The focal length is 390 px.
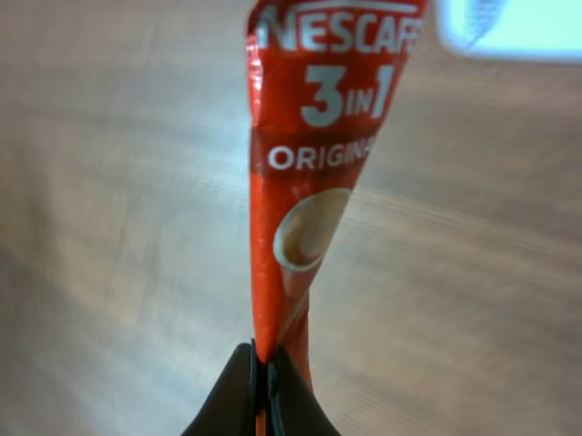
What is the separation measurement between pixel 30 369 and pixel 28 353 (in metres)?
0.015

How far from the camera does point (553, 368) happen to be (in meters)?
0.176

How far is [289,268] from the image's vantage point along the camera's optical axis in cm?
7.1

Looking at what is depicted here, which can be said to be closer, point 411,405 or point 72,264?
point 411,405

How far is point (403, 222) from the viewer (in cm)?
20.6

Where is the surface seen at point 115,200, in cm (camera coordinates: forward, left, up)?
(29.9, 13.8, 1.4)

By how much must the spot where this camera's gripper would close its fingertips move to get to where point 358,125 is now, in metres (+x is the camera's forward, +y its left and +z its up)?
(-0.033, -0.018, 0.049)

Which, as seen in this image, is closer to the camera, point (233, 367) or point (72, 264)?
point (233, 367)

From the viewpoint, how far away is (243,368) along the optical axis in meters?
0.077

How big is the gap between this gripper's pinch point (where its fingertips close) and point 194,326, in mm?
177

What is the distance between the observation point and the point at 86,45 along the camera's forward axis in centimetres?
32.8

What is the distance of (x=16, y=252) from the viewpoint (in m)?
0.353

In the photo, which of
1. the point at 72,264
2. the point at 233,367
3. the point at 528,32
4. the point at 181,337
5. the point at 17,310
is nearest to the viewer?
the point at 233,367

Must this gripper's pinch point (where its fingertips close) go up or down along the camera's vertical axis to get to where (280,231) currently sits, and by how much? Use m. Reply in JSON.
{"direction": "up", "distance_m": 0.032}

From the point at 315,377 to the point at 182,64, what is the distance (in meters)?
0.228

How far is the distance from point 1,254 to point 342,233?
34.6 cm

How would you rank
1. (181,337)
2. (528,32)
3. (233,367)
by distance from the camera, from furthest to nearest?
(181,337) → (528,32) → (233,367)

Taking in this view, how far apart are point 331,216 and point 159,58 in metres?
0.272

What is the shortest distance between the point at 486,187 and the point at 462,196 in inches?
0.44

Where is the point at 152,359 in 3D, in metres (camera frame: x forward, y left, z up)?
(0.272, 0.099, -0.100)

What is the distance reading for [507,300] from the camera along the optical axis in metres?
0.185

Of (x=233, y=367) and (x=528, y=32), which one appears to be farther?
(x=528, y=32)

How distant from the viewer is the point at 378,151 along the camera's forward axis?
21.4cm

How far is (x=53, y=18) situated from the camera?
352mm

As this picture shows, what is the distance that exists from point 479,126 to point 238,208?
5.54 inches

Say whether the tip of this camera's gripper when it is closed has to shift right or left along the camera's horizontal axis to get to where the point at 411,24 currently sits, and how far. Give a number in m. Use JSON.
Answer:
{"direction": "right", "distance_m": 0.025}

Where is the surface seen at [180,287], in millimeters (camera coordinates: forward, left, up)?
(266, 77, -48)
